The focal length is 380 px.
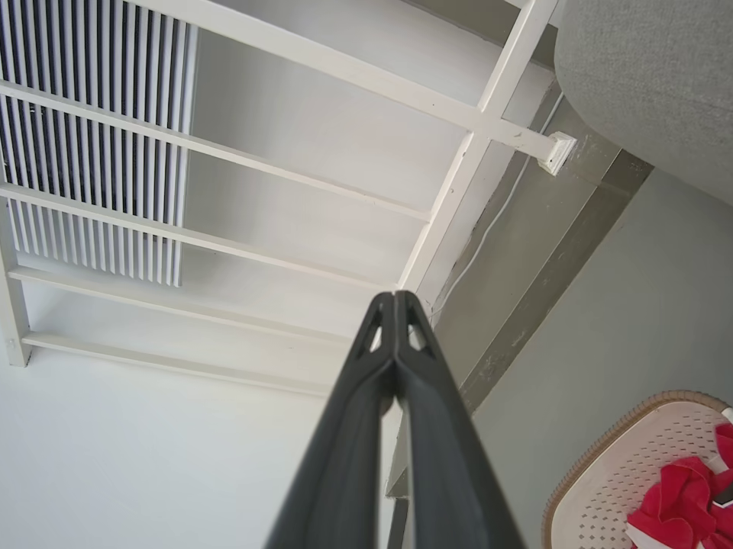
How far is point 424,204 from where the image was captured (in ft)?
3.27

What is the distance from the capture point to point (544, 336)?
71.4 cm

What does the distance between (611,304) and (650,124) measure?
42.5cm

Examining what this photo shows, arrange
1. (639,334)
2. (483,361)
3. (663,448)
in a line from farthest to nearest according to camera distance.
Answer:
(483,361)
(639,334)
(663,448)

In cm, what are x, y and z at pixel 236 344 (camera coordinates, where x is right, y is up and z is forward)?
(-35.2, -19.0, 102.9)

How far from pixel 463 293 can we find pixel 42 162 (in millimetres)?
928

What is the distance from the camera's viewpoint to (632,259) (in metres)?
0.56

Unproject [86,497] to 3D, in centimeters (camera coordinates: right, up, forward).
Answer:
(-66.7, -53.3, 88.6)

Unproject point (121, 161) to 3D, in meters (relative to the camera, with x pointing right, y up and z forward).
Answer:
(-0.471, 0.219, 0.726)

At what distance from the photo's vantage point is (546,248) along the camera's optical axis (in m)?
0.67

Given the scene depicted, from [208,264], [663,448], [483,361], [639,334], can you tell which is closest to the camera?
[663,448]

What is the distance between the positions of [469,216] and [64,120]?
89.1cm

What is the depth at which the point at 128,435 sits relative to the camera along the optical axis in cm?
93.6

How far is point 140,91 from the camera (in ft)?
2.22

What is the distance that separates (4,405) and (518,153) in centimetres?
135.3

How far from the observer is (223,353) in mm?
1017

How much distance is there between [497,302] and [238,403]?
721 millimetres

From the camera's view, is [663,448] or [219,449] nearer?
[663,448]

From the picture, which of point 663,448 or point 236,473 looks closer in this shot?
point 663,448

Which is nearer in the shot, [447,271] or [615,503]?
[615,503]

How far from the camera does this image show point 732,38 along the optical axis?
164 millimetres

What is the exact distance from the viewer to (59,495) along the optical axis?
874mm

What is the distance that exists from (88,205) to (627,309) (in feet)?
3.23
